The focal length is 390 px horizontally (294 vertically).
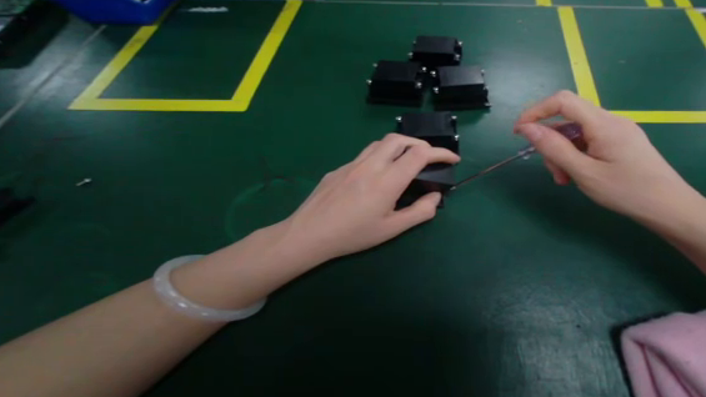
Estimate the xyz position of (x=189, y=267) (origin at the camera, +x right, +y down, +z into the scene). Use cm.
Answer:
(-9.5, 5.5, 28.7)

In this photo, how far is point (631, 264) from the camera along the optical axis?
26.4 centimetres

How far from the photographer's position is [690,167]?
33.7 centimetres

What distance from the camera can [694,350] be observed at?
19.7 cm

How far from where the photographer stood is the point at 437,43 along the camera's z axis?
400 mm

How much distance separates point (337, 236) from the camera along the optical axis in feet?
0.927

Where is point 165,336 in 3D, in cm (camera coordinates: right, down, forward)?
(-9.9, 10.2, 27.0)

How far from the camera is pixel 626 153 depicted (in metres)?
0.193

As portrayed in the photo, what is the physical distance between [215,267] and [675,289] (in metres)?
0.316

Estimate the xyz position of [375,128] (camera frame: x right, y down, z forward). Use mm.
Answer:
(25, -93, 393)

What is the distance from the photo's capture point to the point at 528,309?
27.4 cm

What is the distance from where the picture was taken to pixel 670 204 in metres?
0.191

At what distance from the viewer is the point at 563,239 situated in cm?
29.0

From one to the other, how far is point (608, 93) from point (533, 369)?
352 millimetres
